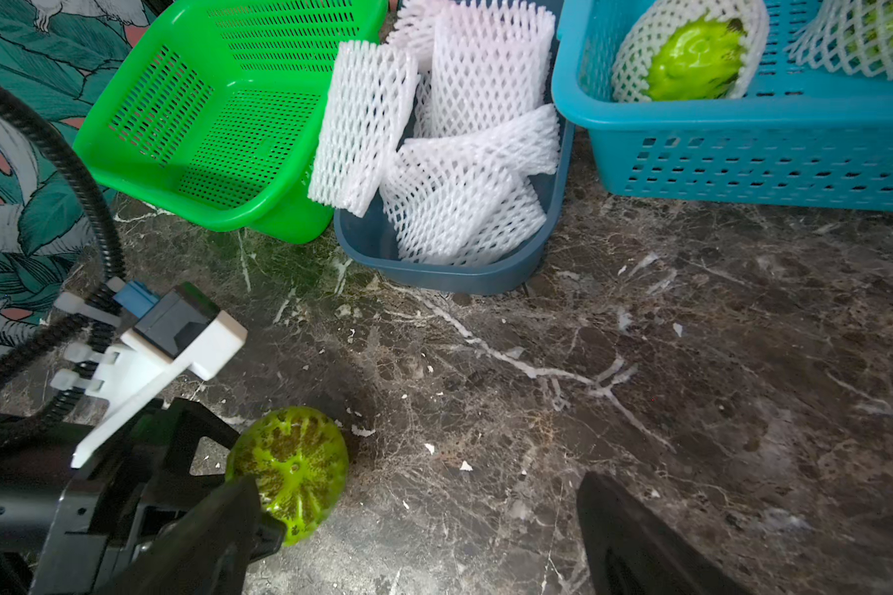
How much further along its pointing direction must the tool tip go to reach the level of the fruit @ [296, 464]? 80 mm
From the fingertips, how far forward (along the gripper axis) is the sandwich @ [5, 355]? No sandwich in view, so I can't say.
